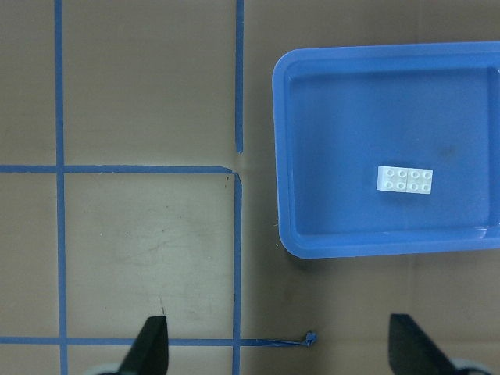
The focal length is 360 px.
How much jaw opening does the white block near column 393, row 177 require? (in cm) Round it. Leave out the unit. 4
